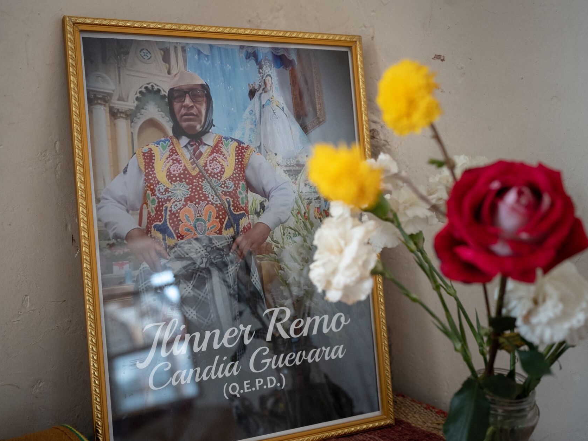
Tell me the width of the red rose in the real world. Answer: 9.1 cm
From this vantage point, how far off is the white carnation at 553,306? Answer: 41.9 cm
